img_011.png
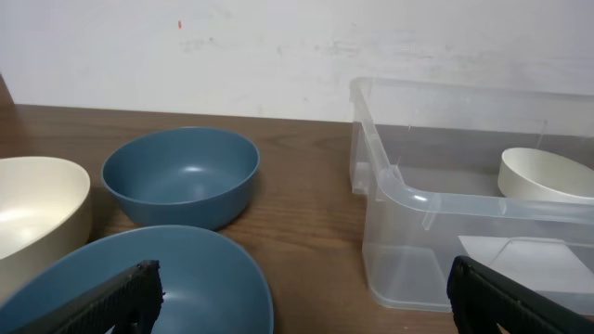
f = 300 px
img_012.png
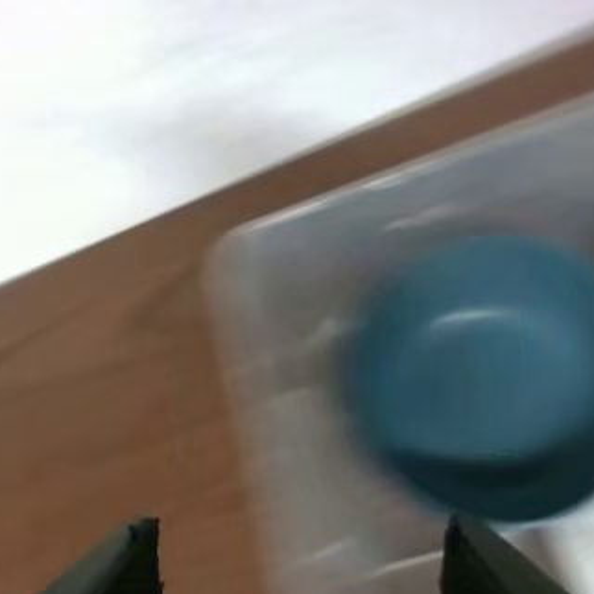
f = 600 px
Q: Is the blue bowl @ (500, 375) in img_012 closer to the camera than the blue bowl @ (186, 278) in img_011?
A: no
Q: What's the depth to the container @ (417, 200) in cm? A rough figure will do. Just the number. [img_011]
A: 19
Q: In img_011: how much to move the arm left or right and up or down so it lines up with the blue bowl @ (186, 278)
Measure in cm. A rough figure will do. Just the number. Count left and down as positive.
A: [10, 13]
